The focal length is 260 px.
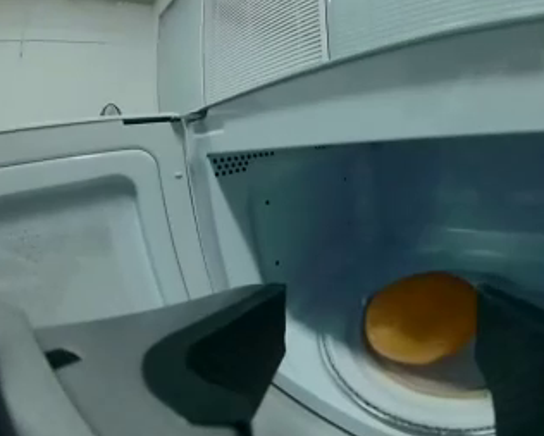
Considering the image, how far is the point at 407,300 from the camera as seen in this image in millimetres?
164

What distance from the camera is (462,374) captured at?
146mm

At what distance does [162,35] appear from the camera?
213.5 centimetres

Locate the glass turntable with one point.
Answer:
(400, 404)

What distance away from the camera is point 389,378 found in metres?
0.173

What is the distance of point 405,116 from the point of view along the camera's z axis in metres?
0.071

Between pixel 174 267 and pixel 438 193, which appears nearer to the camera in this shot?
pixel 174 267

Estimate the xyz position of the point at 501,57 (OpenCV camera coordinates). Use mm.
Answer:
(57, -41, 41)

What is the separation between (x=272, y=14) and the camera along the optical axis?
100.8cm

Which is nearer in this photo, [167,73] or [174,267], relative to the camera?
[174,267]

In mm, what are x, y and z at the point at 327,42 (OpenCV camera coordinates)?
(168, -649, 821)

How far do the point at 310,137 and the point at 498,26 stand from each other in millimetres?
83

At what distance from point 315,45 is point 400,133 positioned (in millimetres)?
1029

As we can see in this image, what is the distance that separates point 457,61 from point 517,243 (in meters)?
0.327

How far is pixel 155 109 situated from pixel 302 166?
2.667m

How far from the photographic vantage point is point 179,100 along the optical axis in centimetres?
198.0

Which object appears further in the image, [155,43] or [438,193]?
[155,43]

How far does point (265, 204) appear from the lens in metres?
0.247
